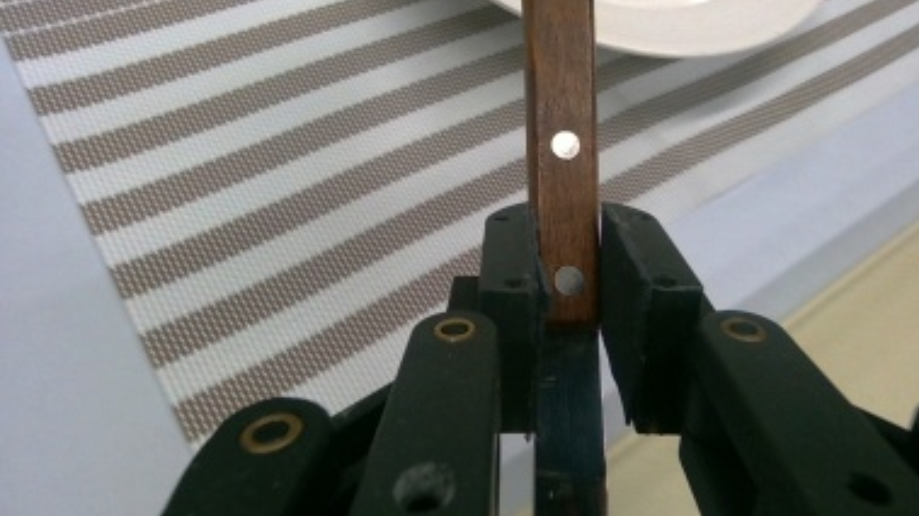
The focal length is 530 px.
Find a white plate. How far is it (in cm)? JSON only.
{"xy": [687, 3], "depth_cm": 22.0}
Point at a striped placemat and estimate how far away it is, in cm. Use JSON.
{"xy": [277, 90], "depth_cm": 18.6}
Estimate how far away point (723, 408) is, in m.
0.063
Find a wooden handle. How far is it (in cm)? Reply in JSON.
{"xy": [573, 260], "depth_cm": 9.8}
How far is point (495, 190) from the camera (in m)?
0.190
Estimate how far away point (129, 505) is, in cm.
13.6
